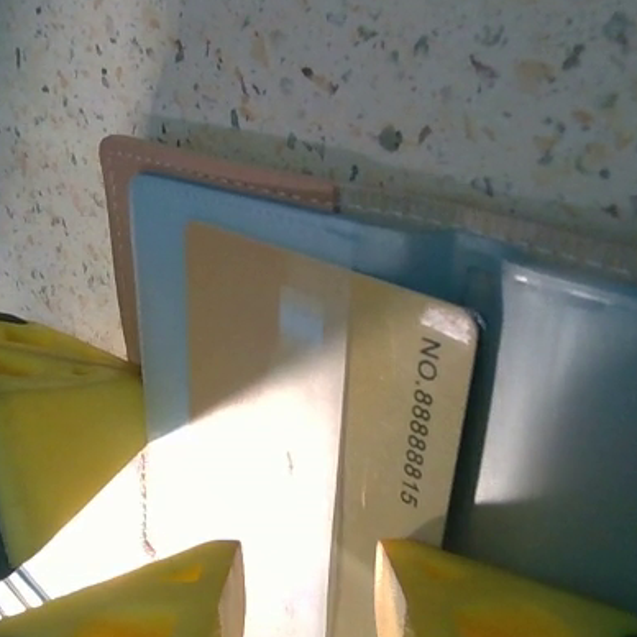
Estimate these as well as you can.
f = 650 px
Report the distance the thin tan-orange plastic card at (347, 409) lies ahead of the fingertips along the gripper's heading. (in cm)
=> 1.1
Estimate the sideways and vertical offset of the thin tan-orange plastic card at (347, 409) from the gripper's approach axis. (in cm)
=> right by 0.5 / up by 2.1
